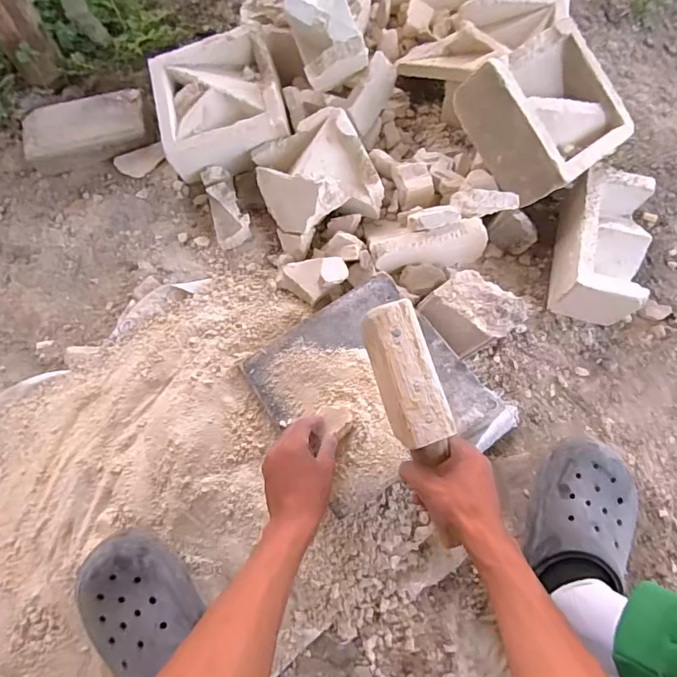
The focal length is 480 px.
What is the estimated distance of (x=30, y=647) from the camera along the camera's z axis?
1.853ft

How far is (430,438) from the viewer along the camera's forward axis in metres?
0.455

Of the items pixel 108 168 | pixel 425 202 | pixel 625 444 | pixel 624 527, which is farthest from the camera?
pixel 108 168

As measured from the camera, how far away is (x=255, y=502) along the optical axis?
1.938ft

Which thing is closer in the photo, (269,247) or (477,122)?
(477,122)

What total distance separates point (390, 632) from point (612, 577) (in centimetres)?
26.6

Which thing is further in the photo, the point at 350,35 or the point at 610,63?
the point at 610,63

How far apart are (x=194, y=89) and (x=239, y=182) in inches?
6.23

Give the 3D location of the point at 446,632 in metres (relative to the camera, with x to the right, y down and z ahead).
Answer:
(0.131, 0.356, 0.574)

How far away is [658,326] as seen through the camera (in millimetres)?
700

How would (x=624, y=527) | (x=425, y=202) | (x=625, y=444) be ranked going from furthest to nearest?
(x=425, y=202)
(x=625, y=444)
(x=624, y=527)

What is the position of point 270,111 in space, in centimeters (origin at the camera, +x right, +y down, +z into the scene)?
(-10.5, -35.0, 73.2)

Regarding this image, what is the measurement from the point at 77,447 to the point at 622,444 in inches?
28.83

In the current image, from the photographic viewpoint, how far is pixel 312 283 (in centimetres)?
69.0

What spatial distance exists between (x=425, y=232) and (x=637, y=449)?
417 millimetres

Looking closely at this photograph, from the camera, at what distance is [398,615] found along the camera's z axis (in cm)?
59.7

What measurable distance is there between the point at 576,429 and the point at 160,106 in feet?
2.642

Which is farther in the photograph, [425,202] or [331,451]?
[425,202]

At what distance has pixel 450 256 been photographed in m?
0.717

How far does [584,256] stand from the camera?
65.1 cm

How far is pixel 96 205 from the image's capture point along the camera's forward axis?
32.56 inches

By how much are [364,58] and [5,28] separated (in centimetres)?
61.3

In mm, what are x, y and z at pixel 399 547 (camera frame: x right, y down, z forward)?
(76, 263, 599)
